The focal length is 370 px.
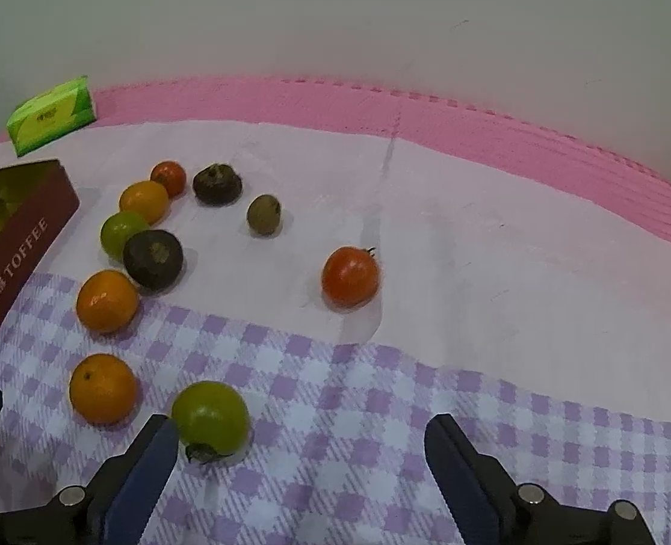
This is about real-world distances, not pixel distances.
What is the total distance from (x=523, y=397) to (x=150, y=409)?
20.1cm

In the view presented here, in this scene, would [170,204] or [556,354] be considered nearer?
[556,354]

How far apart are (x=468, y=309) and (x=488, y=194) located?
0.452 ft

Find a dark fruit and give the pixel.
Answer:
(153,260)

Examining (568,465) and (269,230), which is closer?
(568,465)

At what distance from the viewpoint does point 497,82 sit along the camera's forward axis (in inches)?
16.12

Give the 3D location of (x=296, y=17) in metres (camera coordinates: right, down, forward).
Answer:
(-0.041, -0.336, 0.399)

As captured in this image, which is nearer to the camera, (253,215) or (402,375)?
(402,375)

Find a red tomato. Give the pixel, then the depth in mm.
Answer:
(349, 275), 203 mm

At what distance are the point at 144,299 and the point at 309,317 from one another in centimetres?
10.4

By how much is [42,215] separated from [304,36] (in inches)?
14.88

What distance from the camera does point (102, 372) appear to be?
14.5 cm

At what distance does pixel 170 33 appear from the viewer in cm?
42.2

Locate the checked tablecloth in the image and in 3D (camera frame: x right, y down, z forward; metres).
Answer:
(364, 391), at (0.015, 0.058, 0.176)

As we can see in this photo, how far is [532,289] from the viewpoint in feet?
0.762

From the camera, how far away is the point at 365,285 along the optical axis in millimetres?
206

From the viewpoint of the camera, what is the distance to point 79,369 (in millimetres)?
145

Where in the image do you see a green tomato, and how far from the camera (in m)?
(209, 417), 0.136 m

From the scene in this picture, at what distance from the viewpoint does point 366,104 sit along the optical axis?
1.335 feet

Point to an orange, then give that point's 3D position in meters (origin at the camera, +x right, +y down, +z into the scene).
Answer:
[104,388], at (-0.108, 0.052, 0.142)

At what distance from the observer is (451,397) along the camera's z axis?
0.177m

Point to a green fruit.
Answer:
(121,231)

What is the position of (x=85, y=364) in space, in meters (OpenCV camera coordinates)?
(-0.121, 0.042, 0.146)
